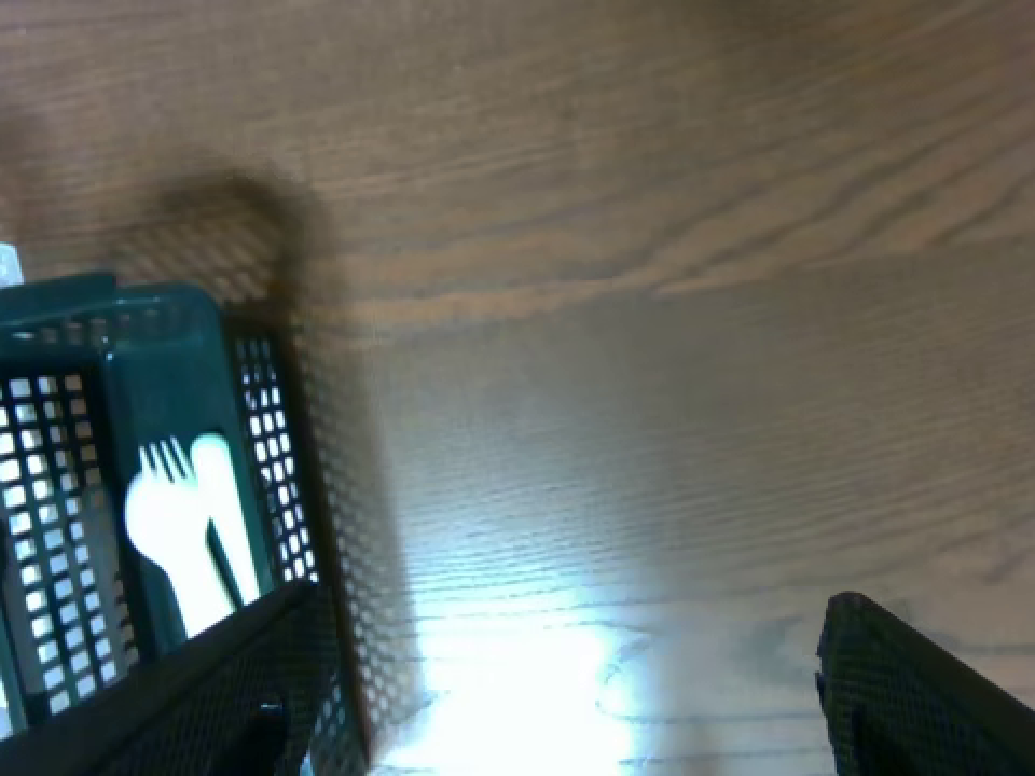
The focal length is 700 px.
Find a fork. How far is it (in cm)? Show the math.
Location: (162, 509)
Endpoints: (140, 551), (207, 527)
Apparent size = √((207 - 140)² + (551 - 527)²) = 71 px
Real size ≈ 3.9 cm
Distance = focal length · real size / apparent size = 700 · 3.9 / 71 = 38.5 cm
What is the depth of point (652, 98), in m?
0.358
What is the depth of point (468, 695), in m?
0.384
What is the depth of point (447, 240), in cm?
36.8
